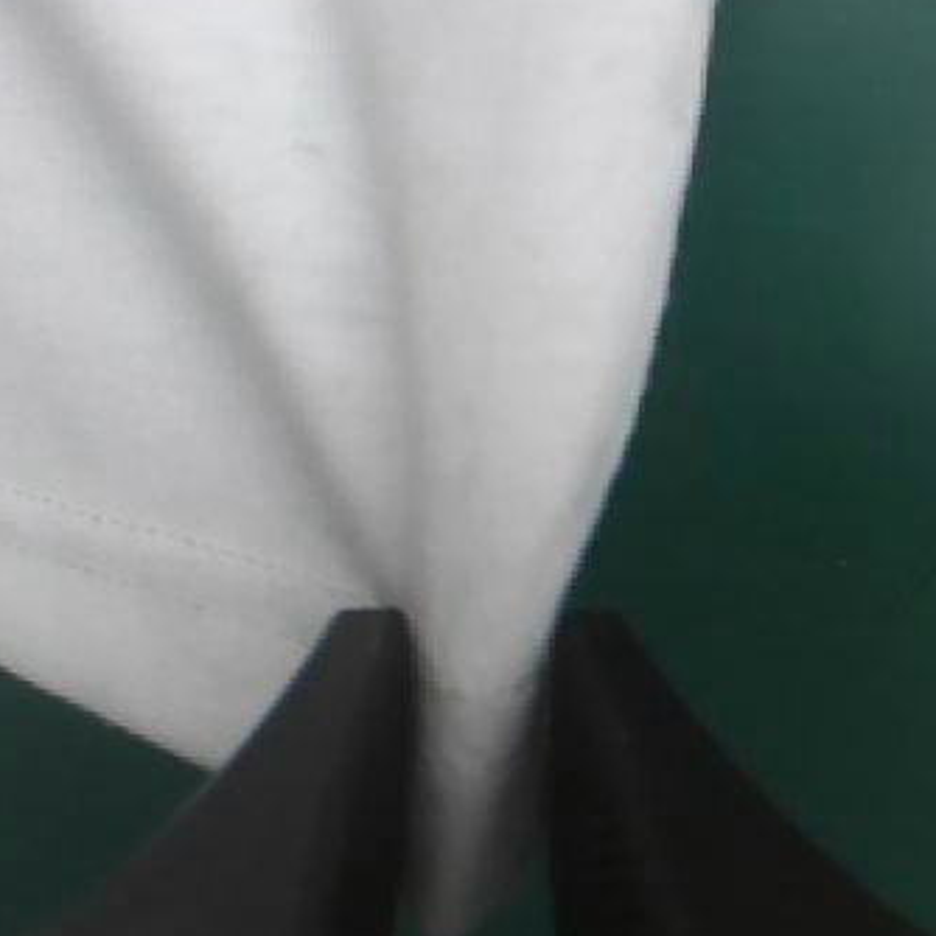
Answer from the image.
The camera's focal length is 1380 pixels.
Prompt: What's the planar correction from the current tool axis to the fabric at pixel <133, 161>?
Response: left by 41 millimeters and up by 35 millimeters

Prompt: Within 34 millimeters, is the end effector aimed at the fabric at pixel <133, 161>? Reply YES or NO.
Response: NO

